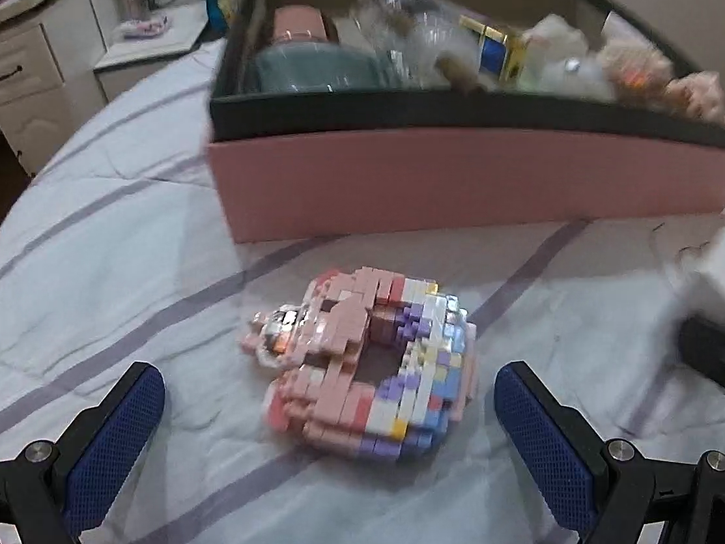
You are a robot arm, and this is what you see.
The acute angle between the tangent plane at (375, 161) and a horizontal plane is 89°.
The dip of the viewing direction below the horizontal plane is 56°.
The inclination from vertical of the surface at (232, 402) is 90°.
